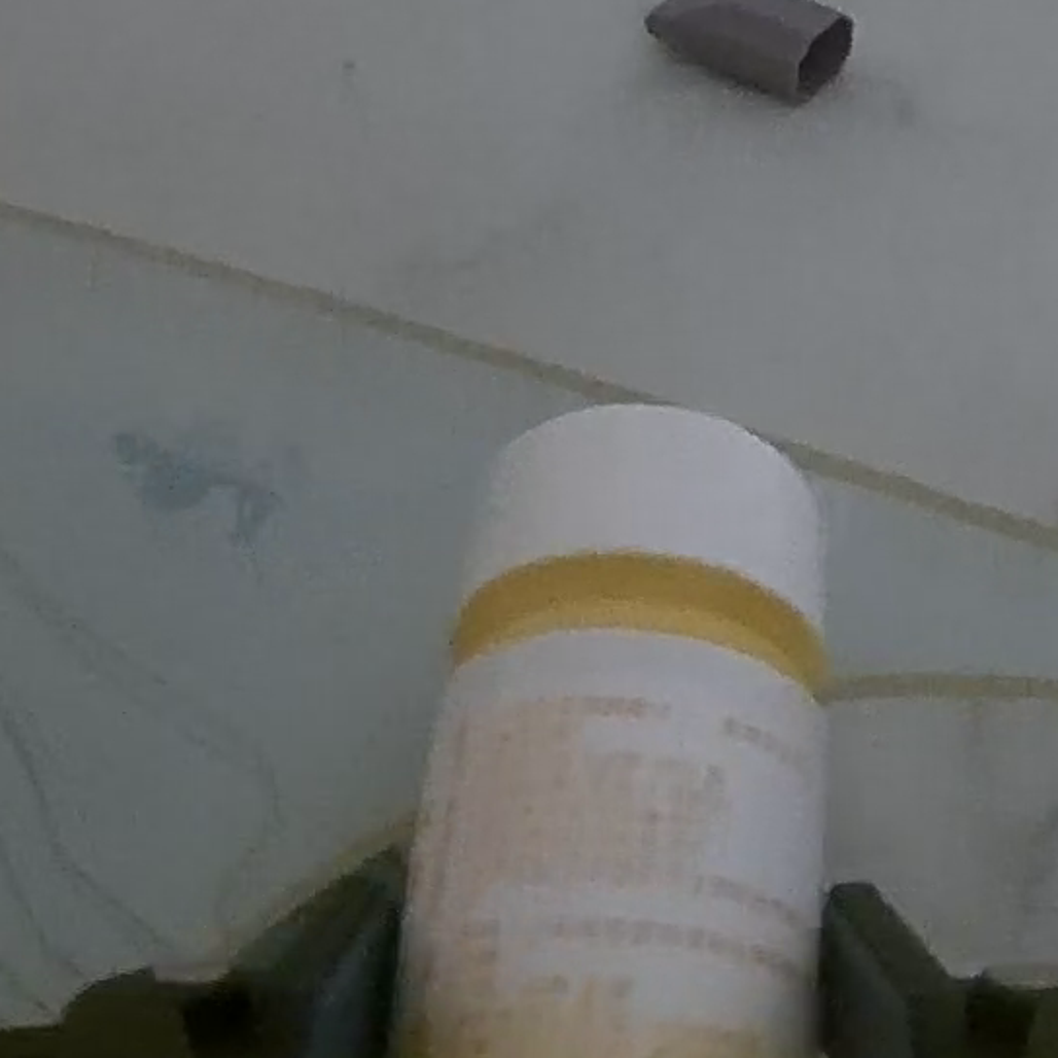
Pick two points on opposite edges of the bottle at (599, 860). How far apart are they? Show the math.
Physical size ≈ 3.9 cm
Edge pixels: (412, 853), (820, 869)
Size in the image = √((820 - 412)² + (869 - 853)²) = 408 px
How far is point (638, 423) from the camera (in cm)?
17.1
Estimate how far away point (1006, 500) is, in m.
0.214
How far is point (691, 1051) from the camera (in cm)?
11.7
